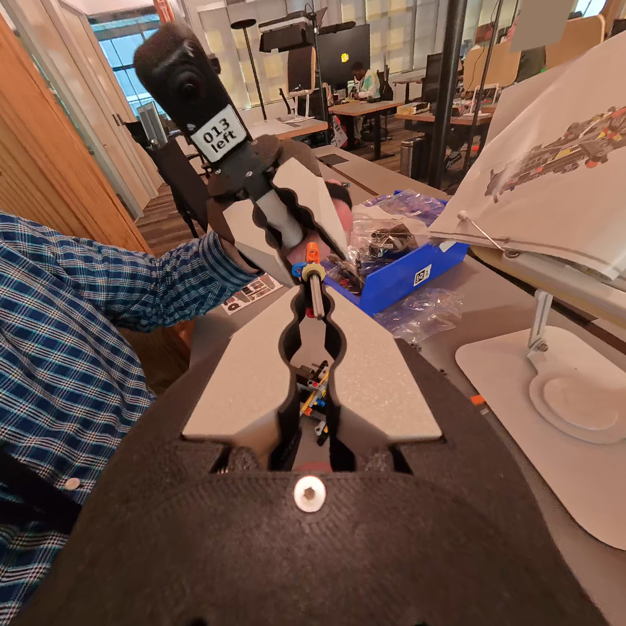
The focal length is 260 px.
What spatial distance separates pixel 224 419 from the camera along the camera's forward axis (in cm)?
6.7

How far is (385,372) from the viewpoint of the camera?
81 mm

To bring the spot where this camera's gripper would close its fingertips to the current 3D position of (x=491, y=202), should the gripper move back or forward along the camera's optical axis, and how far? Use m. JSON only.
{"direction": "forward", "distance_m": 0.123}

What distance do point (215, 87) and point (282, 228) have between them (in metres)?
0.104

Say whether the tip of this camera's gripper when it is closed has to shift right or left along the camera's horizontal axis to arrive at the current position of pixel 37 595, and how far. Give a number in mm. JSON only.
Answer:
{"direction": "left", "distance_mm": 44}

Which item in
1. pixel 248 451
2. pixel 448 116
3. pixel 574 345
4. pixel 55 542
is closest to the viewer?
pixel 248 451

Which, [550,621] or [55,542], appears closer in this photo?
[550,621]

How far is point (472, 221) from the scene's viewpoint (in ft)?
0.944

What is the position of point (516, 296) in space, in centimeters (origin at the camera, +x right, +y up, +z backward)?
(34.1, 2.8, -44.1)

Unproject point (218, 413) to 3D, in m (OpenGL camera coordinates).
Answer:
(-0.025, -0.026, -0.068)

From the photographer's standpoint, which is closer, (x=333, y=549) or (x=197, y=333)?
(x=333, y=549)

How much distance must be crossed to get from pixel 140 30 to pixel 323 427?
23.354ft

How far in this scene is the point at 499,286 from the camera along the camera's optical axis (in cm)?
46.5

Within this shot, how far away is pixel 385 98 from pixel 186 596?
19.181 ft

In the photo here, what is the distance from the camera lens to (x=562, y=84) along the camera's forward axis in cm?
25.5

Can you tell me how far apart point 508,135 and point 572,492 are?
14.74 inches

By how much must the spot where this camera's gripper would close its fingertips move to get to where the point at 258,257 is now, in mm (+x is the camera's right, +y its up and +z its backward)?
(-36, 21, -18)

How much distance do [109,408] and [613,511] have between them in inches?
19.46

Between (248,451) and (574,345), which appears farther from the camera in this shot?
(574,345)

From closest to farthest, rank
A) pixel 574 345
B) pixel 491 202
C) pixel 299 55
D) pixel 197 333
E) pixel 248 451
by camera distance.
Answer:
pixel 248 451, pixel 491 202, pixel 574 345, pixel 197 333, pixel 299 55

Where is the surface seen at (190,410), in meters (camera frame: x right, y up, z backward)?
(-0.032, -0.026, -0.069)

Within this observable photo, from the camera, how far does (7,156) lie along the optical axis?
43.1 centimetres

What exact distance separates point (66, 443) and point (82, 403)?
0.039 m

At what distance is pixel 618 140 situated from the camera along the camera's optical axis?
0.192 m

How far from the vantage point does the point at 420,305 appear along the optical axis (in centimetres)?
44.4

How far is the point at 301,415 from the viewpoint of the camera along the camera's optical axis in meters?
0.348

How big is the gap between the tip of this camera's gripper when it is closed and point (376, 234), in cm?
32.5
